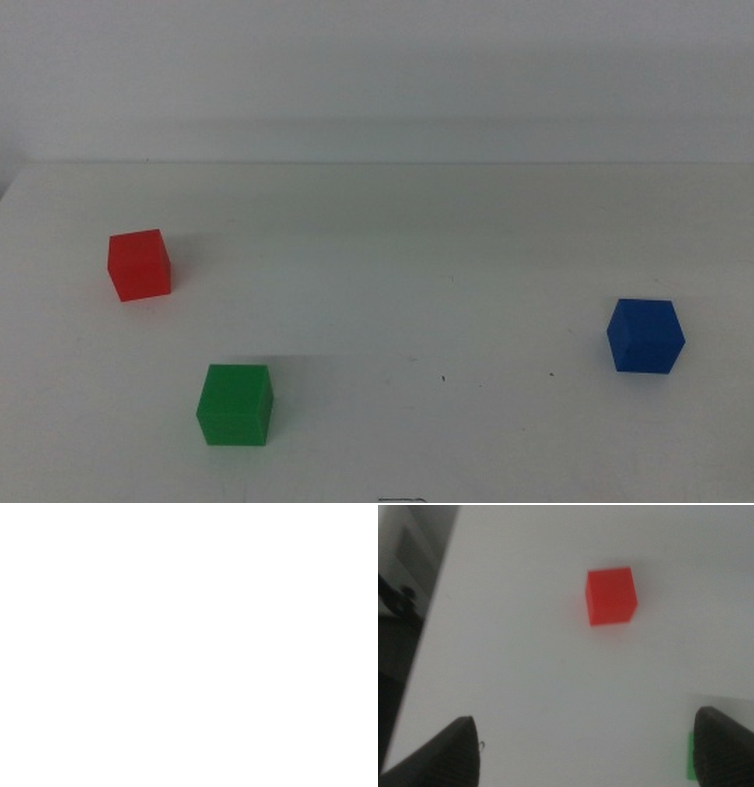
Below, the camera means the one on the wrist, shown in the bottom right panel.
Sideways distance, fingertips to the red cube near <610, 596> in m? Right: 0.033 meters.
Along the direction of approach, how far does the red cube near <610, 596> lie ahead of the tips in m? 0.278 meters.
